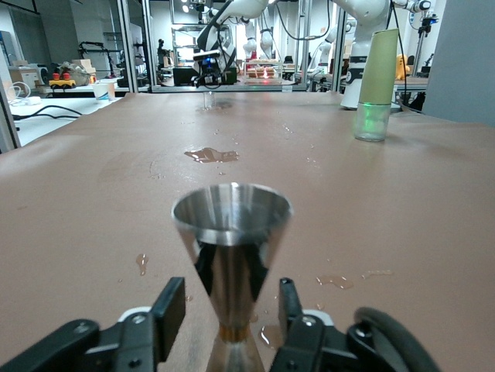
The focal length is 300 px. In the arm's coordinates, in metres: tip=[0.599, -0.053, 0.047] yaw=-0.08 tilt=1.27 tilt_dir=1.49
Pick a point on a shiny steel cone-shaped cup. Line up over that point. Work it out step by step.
Shiny steel cone-shaped cup: at (230, 224)
Going straight down, the gripper lands at: (231, 302)
Offset right in the picture ~ 0.003 m
Offset up in the picture ~ -0.008 m, after correcting for the viewing angle (in raw pixels, the point is above the landing spot)
Picture right, in the arm's axes = (cos(yaw), sin(yaw)) = (cos(-0.08), sin(-0.08)) = (0.997, -0.080)
Picture up, in the arm's axes = (-sin(yaw), cos(yaw)) = (0.080, 0.997)
Move = offset right * picture right + offset up * picture up = 0.003 * (0.997, -0.080) + (-0.008) * (0.080, 0.997) = (0.002, -0.008) m
Goal = tip + move = (0.599, -0.053) + (0.002, -0.008) = (0.601, -0.061) m
Distance to move = sqrt(0.002**2 + (-0.008)**2) = 0.008 m
Lined up before moving (within 0.02 m)? 0.008 < 0.02, so yes
